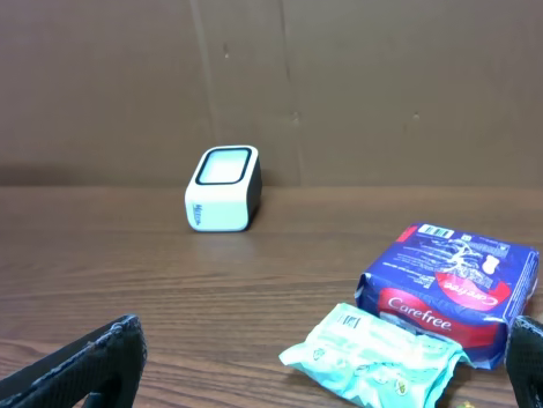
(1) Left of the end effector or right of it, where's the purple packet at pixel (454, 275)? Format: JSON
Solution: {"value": "right"}
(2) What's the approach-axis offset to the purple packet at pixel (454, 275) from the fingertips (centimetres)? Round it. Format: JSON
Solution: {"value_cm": 19}
